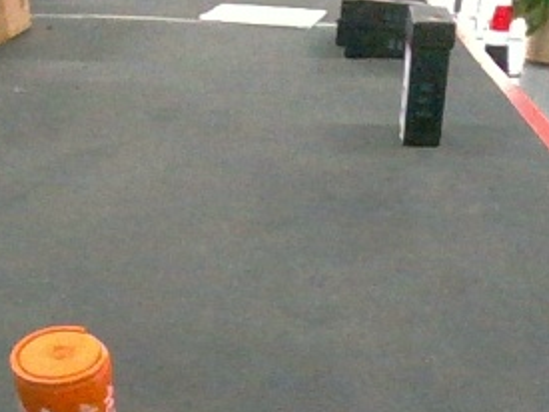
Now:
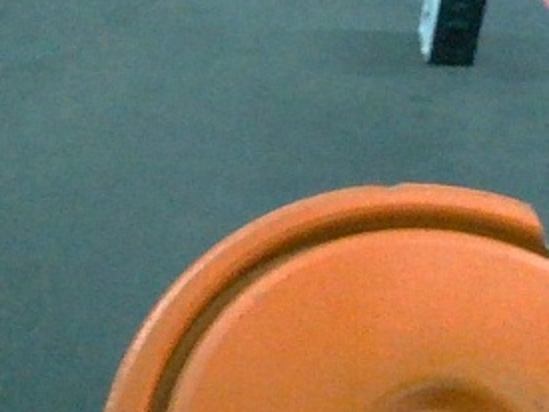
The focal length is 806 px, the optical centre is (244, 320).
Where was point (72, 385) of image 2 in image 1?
[107, 336]
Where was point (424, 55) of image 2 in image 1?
[400, 139]
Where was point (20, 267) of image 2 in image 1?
[76, 272]
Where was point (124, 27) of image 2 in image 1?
[165, 125]
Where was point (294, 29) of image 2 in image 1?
[299, 124]
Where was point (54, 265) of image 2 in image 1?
[100, 271]
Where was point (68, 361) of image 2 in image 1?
[106, 323]
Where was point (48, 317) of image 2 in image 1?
[94, 299]
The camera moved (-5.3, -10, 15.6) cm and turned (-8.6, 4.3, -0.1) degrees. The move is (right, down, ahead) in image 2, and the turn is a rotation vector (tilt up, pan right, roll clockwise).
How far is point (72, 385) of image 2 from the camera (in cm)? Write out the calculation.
Match in image 1: (107, 336)
Lens distortion: small
Without the rotation = (107, 336) rotated by (8.6, -4.3, 0.1) degrees = (42, 213)
Parallax in y = 213 - 385 = -172 px
Pixels from centre = 213 - 320 = -107 px
Depth = (focal length · move down - pixels from centre · move ahead) / parallax = (806 · (-10) - (-107) · 15.6) / (-172) = (-8060 - (-1669.2)) / (-172) = -6390.8 / (-172) = 37.2 cm
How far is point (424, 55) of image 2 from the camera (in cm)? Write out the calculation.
Match in image 1: (400, 139)
Lens distortion: small
Without the rotation = (400, 139) rotated by (8.6, -4.3, 0.1) degrees = (344, 10)
Parallax in x = 344 - 424 = -80 px
Pixels from centre = 344 - 244 = 100 px
Depth = (focal length · move right - pixels from centre · move ahead) / parallax = (806 · (-5.3) - 100 · 15.6) / (-80) = (-4271.8 - 1560) / (-80) = -5831.8 / (-80) = 72.9 cm
